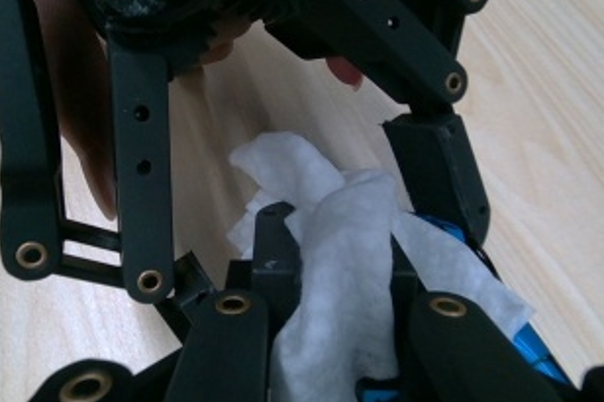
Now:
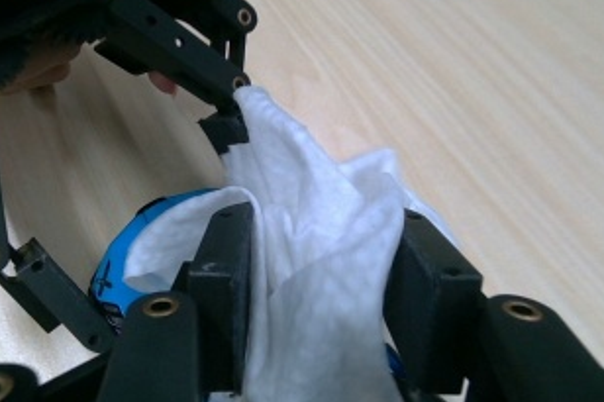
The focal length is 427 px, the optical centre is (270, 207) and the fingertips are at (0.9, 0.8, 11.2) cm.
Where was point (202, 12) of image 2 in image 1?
out of view
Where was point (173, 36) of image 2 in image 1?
[386, 14]
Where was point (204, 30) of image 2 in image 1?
[415, 7]
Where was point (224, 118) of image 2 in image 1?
[425, 125]
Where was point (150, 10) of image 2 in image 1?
out of view
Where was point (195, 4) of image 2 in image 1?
out of view
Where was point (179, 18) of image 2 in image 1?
out of view
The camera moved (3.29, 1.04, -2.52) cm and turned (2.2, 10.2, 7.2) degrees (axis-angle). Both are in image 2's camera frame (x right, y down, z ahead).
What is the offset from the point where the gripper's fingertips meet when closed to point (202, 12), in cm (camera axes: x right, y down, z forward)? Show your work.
Same point in image 1: out of view, so can't triangulate
Depth ≈ 13.2 cm
Right of the camera = (x − centre x) × depth ÷ focal length = (202 − 270) × 13.2 ÷ 427 = -2.1 cm
Down from the camera = (y − centre y) × depth ÷ focal length = (12 − 207) × 13.2 ÷ 427 = -6.0 cm
From the fingertips = (right, down, depth) − fingertips = (-2.1, -6.0, 13.2) − (0.9, 0.8, 11.2) = (-3.0, -6.8, 2.0) cm
Between the fingers? no
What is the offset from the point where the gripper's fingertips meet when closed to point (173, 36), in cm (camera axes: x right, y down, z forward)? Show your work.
Same point in image 1: (386, 14)
Lens distortion: small
With the camera's turn undone = (386, 14) rotated by (-2.2, -10.2, -7.2) degrees = (284, 30)
Shift in x = 284 − 173 = 111 px
Pixels from centre = 284 − 270 = 14 px
Depth = (focal length × move right − pixels from centre × move ahead) ÷ shift = (427 × 3.29 − 14 × (-2.52)) ÷ 111 = (1404.83 − (-35.28)) ÷ 111 = 1440.11 ÷ 111 = 13.0 cm
Right of the camera = (x − centre x) × depth ÷ focal length = (173 − 270) × 13.0 ÷ 427 = -3.0 cm
Down from the camera = (y − centre y) × depth ÷ focal length = (36 − 207) × 13.0 ÷ 427 = -5.2 cm
From the fingertips = (right, down, depth) − fingertips = (-3.0, -5.2, 13.0) − (0.9, 0.8, 11.2) = (-3.9, -6.0, 1.8) cm
Between the fingers? no
